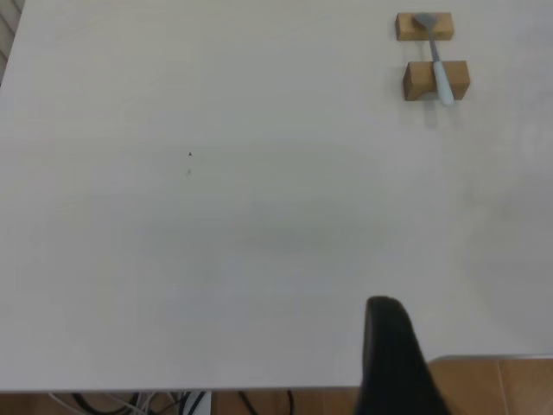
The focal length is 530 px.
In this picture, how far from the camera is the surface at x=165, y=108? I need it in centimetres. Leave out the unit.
57.6
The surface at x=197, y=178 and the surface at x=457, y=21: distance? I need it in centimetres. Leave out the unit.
35.9
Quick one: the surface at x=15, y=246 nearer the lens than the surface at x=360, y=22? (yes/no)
yes
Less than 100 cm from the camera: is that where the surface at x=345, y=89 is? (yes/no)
yes
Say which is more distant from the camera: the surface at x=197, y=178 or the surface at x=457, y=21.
surface at x=457, y=21
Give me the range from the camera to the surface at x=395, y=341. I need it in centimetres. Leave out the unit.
10.1
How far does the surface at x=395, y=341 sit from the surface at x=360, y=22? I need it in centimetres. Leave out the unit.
58.5
